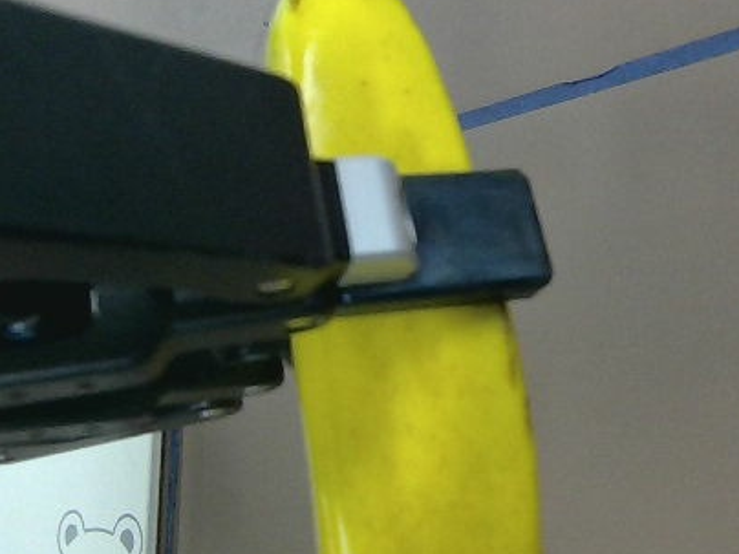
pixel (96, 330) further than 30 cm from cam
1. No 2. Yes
1.
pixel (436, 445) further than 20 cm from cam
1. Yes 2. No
2.
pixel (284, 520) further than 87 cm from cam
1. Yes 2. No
2.
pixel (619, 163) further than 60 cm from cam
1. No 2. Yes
1.
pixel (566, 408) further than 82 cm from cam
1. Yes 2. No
2.
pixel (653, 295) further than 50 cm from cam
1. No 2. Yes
1.
